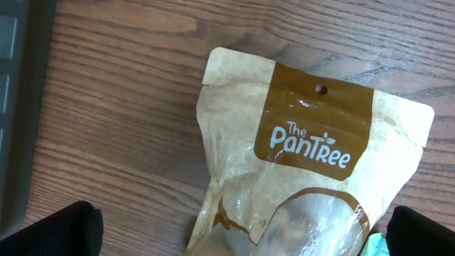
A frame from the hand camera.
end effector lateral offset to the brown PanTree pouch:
45 millimeters right.
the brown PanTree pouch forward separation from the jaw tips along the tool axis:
86 millimeters.
